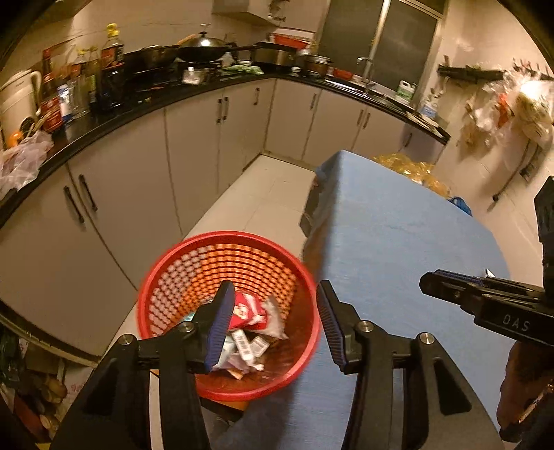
Q1. I want to know how far the blue-covered table at pixel [398, 249] is from the camera. Measure in inches. Roughly is fine. Digits only.
A1. 13

Q2. Of the black counter at pixel [145, 104] and the surface at [403, 89], which has the smaller depth?
A2. black counter at pixel [145, 104]

Q3. Give me the range from the camera to the surface at [349, 160]. Measure in inches. Roughly is fine. Digits only.
A3. 20

Q4. camera distance: the surface at [373, 90] less than the surface at [413, 183]?
A4. No

